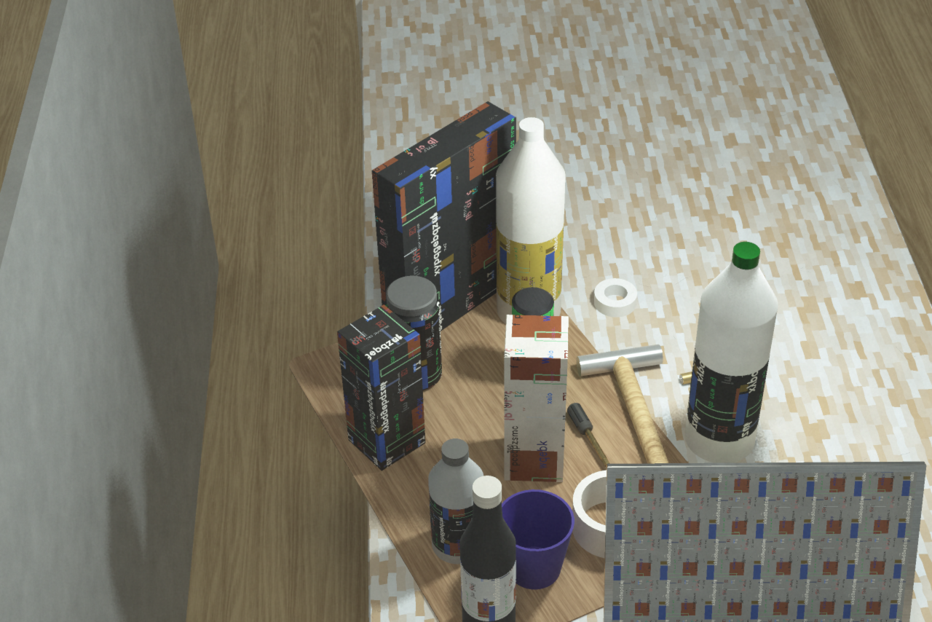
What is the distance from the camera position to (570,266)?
2.14 metres

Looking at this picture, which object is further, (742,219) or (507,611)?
(742,219)

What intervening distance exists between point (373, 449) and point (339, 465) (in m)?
0.86

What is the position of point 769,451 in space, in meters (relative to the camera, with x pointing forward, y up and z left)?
(1.882, -0.175, -0.378)

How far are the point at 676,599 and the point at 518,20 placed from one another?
4.146 feet

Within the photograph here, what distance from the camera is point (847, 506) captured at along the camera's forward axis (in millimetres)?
1615

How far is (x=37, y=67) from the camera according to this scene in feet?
5.69

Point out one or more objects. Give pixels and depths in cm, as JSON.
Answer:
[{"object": "bottle", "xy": [529, 218], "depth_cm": 190.9}]

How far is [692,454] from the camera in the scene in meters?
1.88

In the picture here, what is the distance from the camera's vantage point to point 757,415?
183.7 cm

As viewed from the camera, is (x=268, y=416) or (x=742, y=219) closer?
(x=742, y=219)

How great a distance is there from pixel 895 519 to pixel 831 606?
124 mm

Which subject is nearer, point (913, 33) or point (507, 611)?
point (507, 611)

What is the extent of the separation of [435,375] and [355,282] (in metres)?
1.13

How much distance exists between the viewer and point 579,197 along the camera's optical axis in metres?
2.25

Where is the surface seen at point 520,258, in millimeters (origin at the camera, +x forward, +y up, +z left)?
(1957, 67, -70)

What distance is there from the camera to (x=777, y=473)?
160.2 centimetres

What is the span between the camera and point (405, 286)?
6.201 feet
